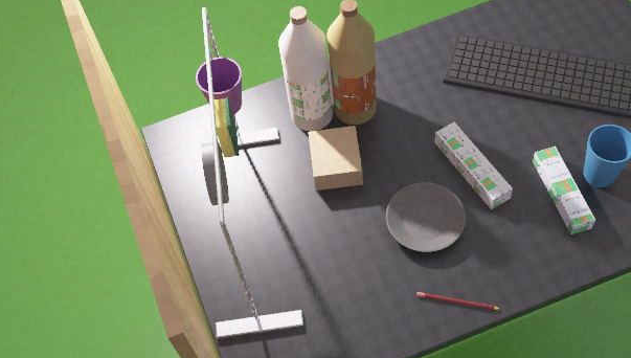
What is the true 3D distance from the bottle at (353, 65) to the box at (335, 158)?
19cm
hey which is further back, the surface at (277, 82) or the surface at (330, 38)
the surface at (277, 82)
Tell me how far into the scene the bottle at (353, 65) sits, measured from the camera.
158cm
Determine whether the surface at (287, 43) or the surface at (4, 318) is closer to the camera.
the surface at (287, 43)
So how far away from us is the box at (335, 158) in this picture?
165cm
